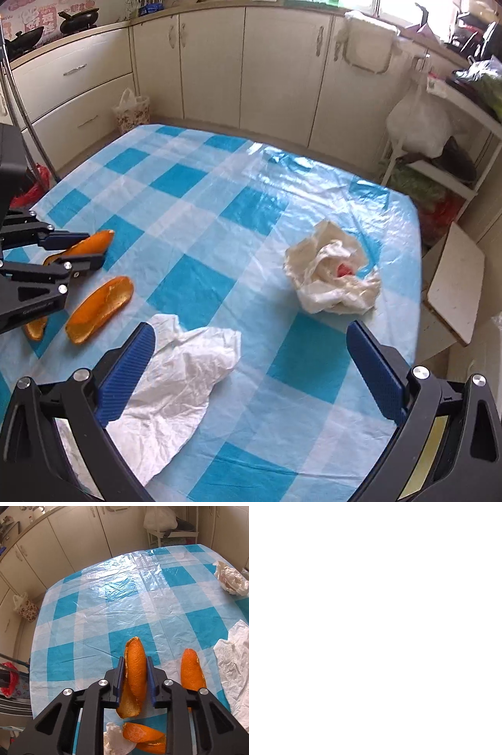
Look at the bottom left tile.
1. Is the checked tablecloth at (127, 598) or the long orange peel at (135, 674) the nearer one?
The long orange peel is in front.
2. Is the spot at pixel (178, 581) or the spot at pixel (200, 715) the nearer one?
The spot at pixel (200, 715) is in front.
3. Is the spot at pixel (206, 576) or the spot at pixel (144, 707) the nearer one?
The spot at pixel (144, 707) is in front.
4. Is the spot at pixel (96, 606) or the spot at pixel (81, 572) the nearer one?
The spot at pixel (96, 606) is in front.
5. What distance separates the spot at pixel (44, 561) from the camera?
That's 73.1 cm.
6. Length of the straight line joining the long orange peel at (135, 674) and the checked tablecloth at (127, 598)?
It's about 12.2 cm.
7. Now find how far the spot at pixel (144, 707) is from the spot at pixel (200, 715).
It's about 7.1 cm.
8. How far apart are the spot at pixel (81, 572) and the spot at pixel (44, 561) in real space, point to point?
The distance is about 90.5 cm.
